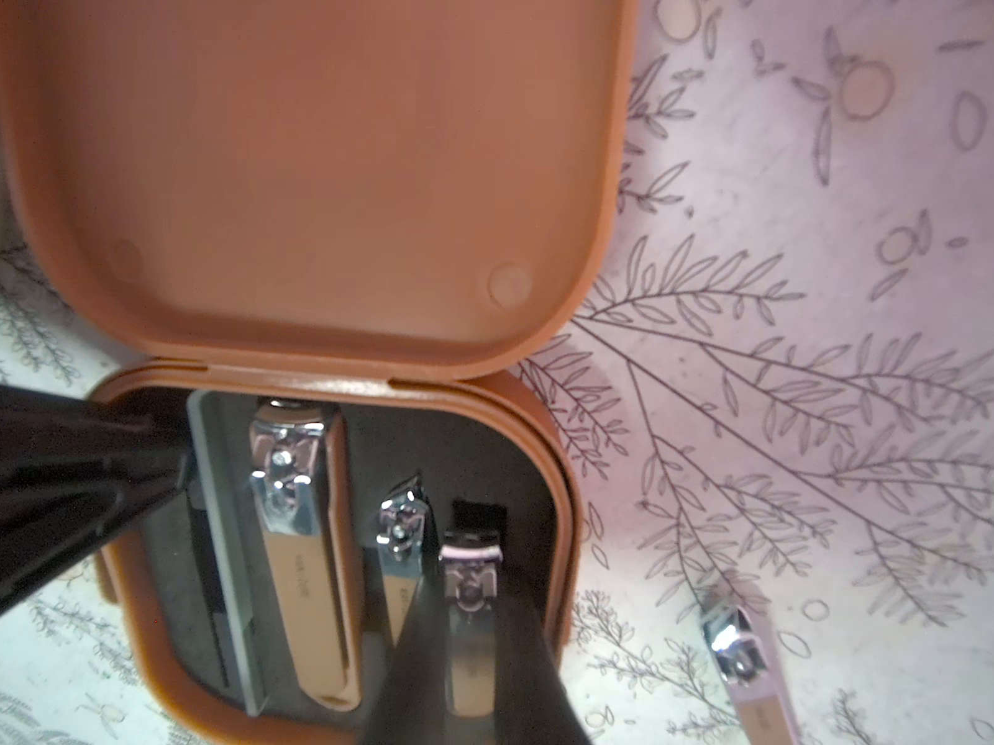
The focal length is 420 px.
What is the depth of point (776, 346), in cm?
8.5
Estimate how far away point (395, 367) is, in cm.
7.9
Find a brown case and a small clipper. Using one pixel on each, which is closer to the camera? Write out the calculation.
Brown case: at (315, 190), depth ≈ 7.8 cm
Small clipper: at (755, 684), depth ≈ 9.9 cm
Comparison: 7.8 < 9.9
Answer: brown case
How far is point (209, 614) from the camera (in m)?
0.11
